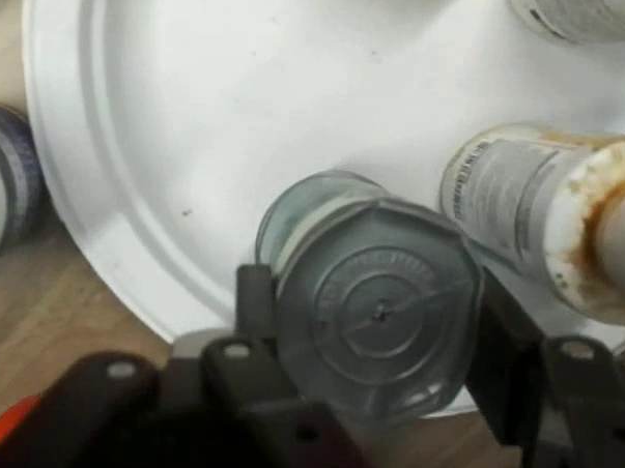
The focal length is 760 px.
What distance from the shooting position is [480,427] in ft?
0.854

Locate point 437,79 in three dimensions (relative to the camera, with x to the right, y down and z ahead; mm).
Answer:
(37, -47, 234)

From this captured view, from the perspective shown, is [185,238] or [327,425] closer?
[327,425]

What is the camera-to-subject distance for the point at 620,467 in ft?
0.317

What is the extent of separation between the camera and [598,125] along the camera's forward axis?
24.3cm

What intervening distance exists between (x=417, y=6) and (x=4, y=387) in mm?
175

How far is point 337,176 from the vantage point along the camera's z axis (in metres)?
0.217

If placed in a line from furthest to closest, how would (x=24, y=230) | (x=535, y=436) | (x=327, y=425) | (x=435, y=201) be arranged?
(x=435, y=201)
(x=24, y=230)
(x=535, y=436)
(x=327, y=425)

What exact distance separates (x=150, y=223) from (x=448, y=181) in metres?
0.089

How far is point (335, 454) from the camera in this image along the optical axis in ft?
0.311

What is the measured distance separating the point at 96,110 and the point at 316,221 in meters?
0.085

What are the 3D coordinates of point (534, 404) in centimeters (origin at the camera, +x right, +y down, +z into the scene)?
(3.7, 2.8, 13.3)

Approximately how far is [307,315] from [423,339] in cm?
2.4

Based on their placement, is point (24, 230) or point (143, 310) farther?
point (143, 310)

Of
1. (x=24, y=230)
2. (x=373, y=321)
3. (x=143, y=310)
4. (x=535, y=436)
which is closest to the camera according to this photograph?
(x=535, y=436)

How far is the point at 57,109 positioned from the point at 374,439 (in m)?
0.147

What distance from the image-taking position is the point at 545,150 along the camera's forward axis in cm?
18.9

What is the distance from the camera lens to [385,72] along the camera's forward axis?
0.761ft

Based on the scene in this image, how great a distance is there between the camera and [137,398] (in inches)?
4.35

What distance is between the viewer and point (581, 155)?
0.170 meters

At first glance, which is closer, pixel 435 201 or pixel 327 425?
pixel 327 425

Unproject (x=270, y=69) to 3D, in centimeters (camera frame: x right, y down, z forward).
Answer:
(-1.3, -4.9, 22.7)
